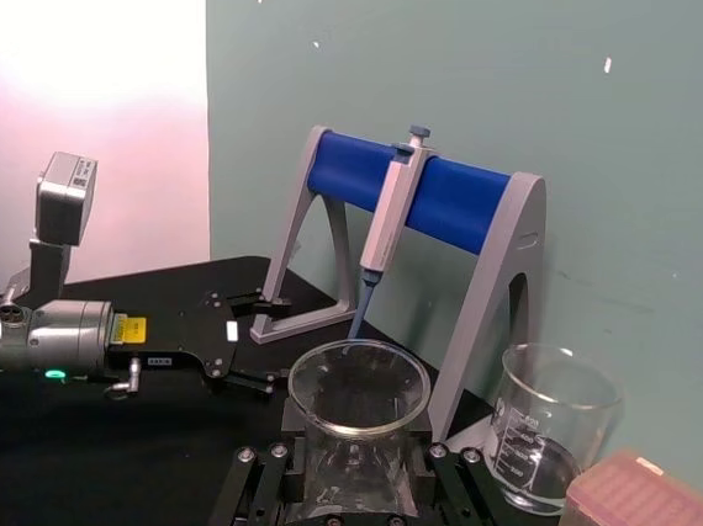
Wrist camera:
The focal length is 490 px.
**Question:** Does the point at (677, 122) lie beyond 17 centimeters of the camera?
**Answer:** yes

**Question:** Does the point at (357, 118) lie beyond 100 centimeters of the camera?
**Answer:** no

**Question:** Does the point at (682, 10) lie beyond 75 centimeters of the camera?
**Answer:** no

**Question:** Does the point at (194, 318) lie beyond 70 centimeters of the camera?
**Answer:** no

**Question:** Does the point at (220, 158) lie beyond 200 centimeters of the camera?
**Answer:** no

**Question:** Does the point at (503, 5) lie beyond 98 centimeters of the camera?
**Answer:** no

